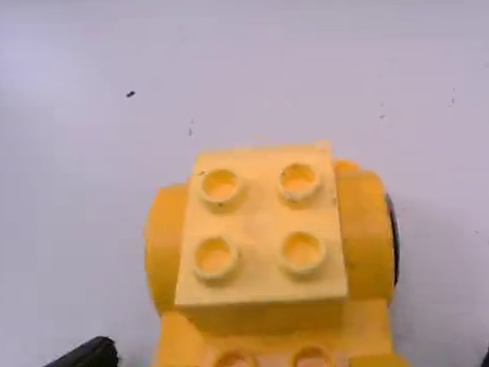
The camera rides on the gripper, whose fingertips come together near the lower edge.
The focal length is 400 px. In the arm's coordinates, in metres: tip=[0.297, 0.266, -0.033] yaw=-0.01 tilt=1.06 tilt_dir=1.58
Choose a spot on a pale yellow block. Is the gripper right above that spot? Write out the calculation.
Pale yellow block: pixel (263, 227)
Where the gripper would land: (304, 358)
Gap right in the picture: about -0.006 m
Gap up in the picture: about 0.016 m
Picture right, in the arm's axes = (cos(yaw), sin(yaw)) = (cos(-0.01), sin(-0.01)) = (1.000, -0.010)
Picture up, in the arm's axes = (-sin(yaw), cos(yaw)) = (0.010, 1.000)
Move = gap right * picture right + gap up * picture up = -0.006 * (1.000, -0.010) + 0.016 * (0.010, 1.000) = (-0.006, 0.016) m
Goal = tip + move = (0.297, 0.266) + (-0.006, 0.016) = (0.291, 0.282) m
Distance to move = sqrt((-0.006)^2 + 0.016^2) = 0.017 m
Lined up (within 0.02 m)? 0.017 < 0.02, so yes
